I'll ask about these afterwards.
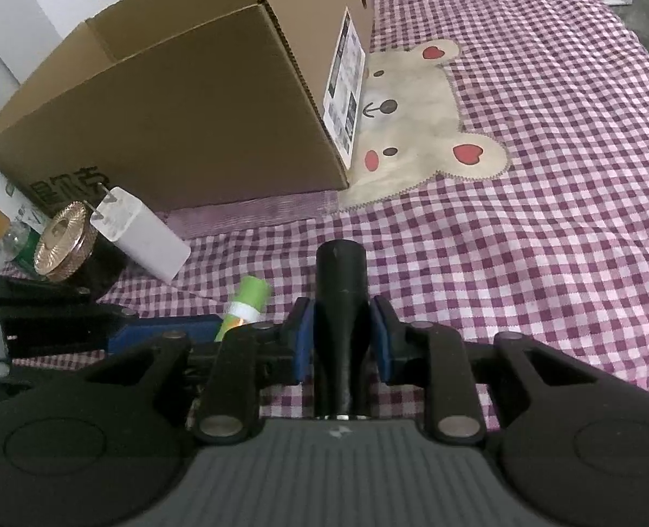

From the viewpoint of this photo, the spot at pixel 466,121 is 0.220 m away.
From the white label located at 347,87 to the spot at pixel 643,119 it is 0.191 m.
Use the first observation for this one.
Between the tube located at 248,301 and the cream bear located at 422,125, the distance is 0.147 m.
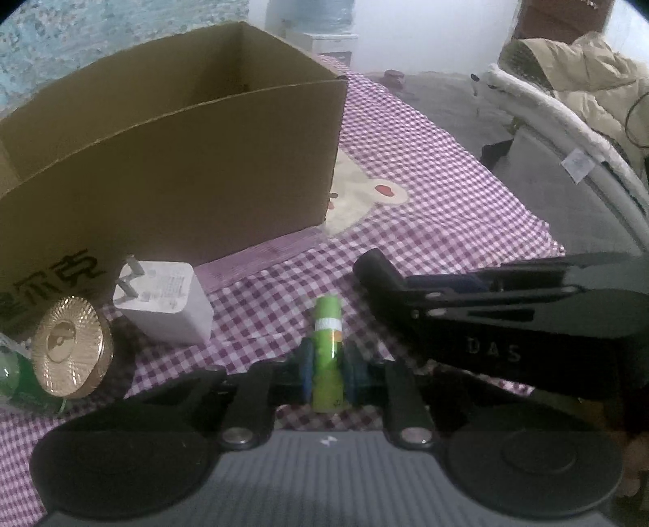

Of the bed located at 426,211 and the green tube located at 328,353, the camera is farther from the bed.
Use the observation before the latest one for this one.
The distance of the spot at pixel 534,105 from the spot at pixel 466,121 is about 0.047 m.
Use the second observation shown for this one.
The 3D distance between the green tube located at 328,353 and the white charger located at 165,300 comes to 0.085 m.
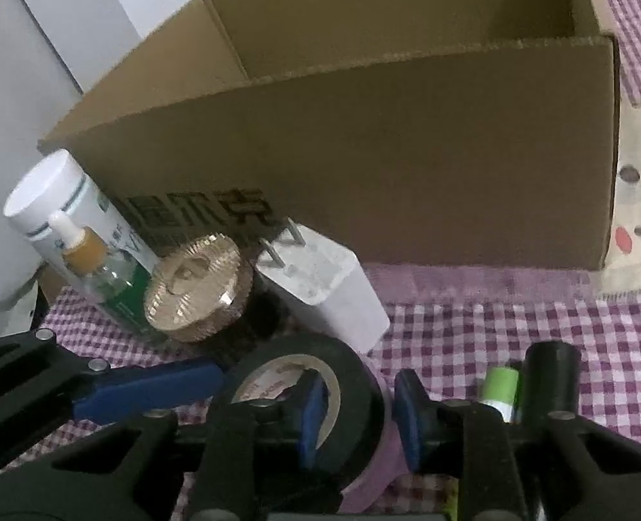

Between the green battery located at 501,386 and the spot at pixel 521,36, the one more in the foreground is the green battery located at 501,386.
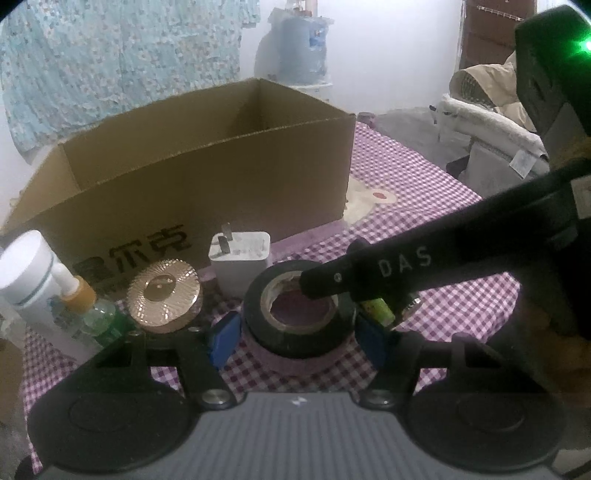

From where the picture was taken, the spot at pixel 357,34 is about 1.428 m away.
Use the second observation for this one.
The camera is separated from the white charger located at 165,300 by 0.132 m.
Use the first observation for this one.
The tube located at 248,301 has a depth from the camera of 0.192 m.
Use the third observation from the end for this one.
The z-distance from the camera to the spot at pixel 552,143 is 0.444 m.
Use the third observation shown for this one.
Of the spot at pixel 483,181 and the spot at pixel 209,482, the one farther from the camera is the spot at pixel 483,181.
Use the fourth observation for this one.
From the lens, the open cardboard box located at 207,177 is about 0.189 m away.
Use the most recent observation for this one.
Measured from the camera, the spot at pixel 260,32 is 1.212 m away.
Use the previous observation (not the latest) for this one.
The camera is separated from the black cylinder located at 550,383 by 0.159 m.
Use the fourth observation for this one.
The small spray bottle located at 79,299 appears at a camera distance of 0.125 m.
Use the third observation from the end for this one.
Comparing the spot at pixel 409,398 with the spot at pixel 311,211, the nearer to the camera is the spot at pixel 409,398.
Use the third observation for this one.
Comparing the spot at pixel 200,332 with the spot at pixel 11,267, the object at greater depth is the spot at pixel 11,267.
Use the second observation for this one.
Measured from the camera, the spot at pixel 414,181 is 0.278 m away.
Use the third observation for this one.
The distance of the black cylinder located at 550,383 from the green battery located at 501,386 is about 0.020 m.
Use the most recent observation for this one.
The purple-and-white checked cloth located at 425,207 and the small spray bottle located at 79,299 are 0.367 m apart.
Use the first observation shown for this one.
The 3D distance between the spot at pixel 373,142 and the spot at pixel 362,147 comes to 0.007 m.
